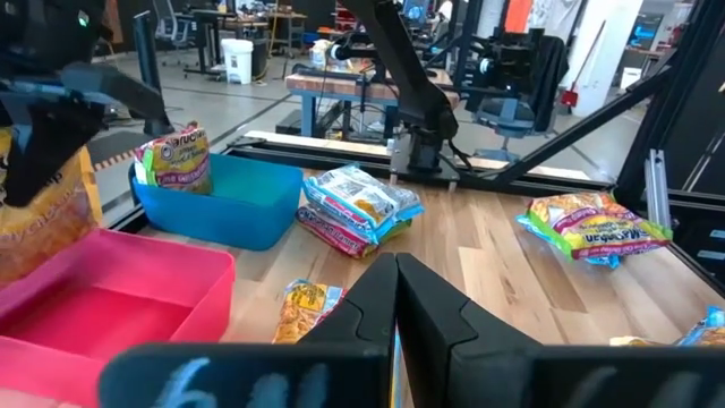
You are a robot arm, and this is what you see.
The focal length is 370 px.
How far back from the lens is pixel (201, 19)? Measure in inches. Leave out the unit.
210.2

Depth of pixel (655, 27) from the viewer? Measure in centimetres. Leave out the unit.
465.5

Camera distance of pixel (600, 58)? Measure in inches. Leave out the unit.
190.7

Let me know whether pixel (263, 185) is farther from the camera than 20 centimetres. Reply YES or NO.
YES

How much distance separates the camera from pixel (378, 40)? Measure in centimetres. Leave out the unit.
50.1

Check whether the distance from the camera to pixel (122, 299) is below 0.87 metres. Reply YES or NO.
YES

